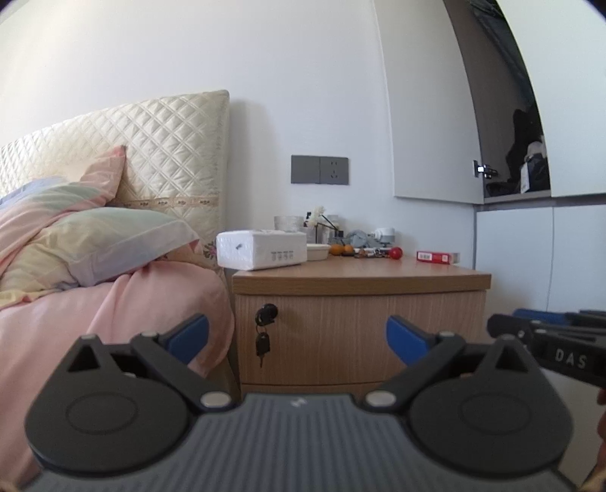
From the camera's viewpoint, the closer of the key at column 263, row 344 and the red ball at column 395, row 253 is the key.
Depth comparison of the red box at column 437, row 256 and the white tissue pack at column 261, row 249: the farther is the red box.
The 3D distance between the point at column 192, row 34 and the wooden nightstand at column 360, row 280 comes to 1018 millimeters.
